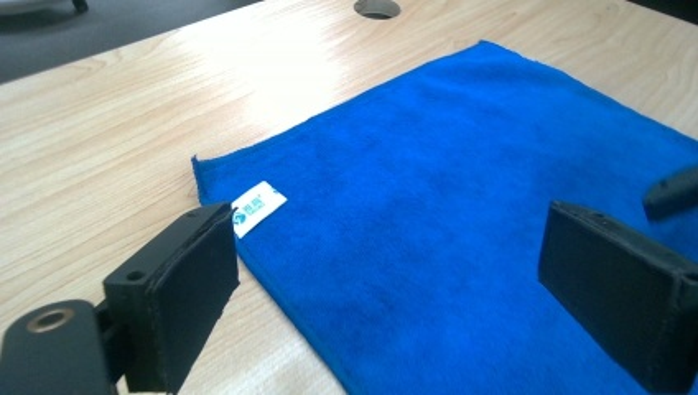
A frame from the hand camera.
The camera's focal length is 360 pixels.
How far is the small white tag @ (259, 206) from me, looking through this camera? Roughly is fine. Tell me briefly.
21 cm from the camera.
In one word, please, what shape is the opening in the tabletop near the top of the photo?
Round
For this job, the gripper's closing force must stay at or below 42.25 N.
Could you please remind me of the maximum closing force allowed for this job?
The maximum closing force allowed is 42.25 N.
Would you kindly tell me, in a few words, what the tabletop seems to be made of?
Light wood or wood-look laminate
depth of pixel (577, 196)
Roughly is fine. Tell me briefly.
23 cm, roughly.
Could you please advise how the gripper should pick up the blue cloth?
Pinch a corner or edge of the cloth gently and lift it slowly so that it doesn't bunch up.
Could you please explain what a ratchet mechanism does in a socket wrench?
It lets the handle turn the fastener in one direction while swinging back freely in the other.
